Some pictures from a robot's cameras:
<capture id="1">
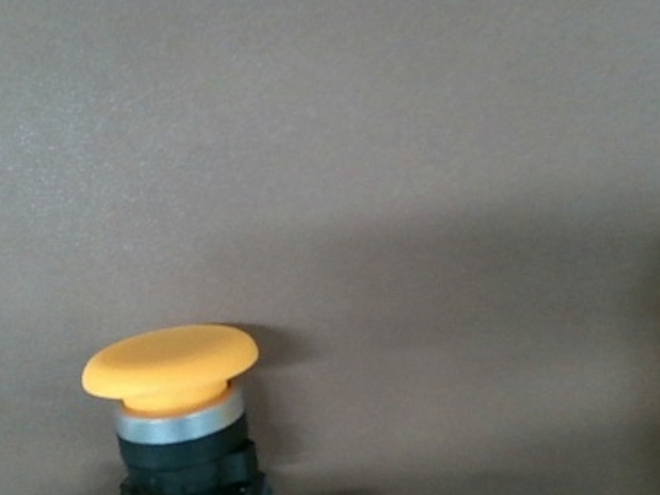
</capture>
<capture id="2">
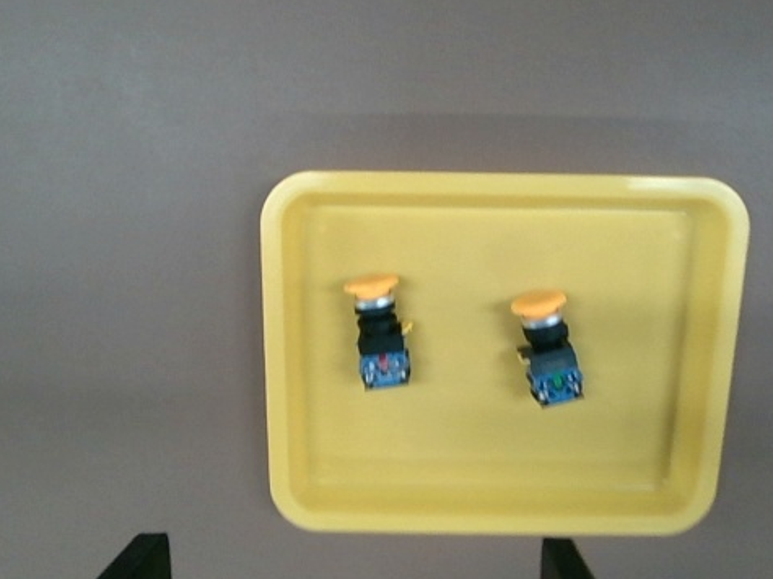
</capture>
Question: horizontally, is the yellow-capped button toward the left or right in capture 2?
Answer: Right

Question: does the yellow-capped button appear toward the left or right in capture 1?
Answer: Left

